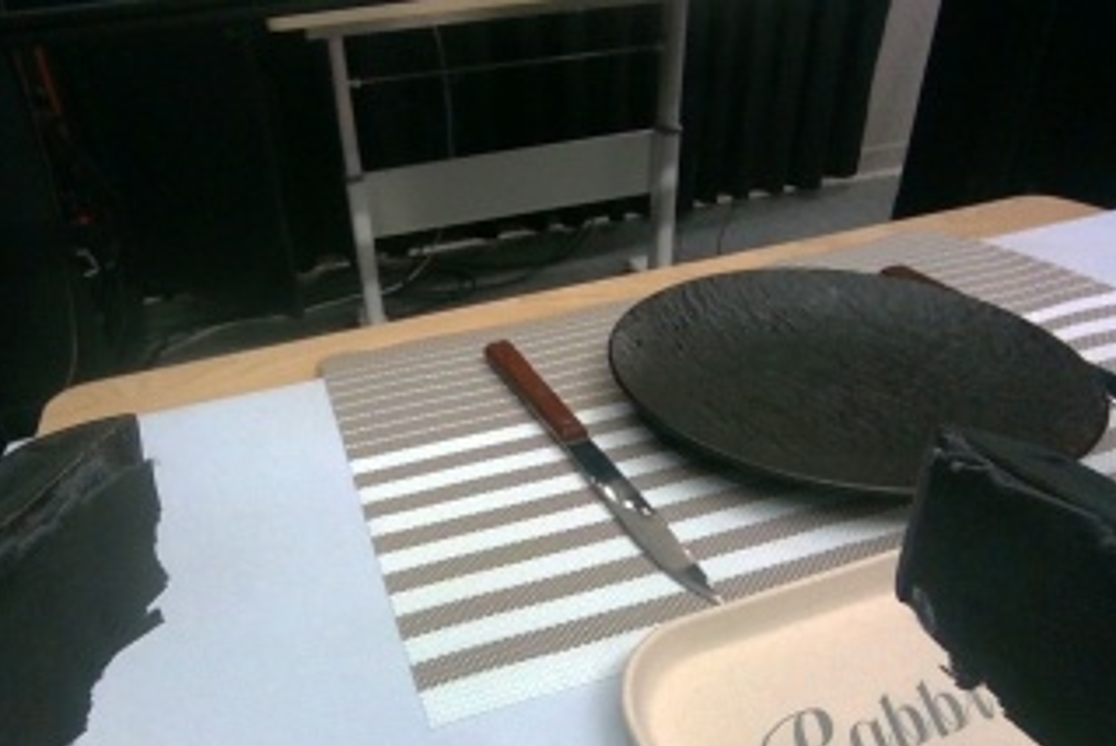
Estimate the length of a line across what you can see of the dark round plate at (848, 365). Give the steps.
True size ≈ 20.3 cm
Edges: (617, 380), (1100, 380)
Apparent size = 1100 - 617 = 483 px
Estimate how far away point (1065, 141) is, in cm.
124.0
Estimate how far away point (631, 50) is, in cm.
200.4
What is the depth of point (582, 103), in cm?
208.3
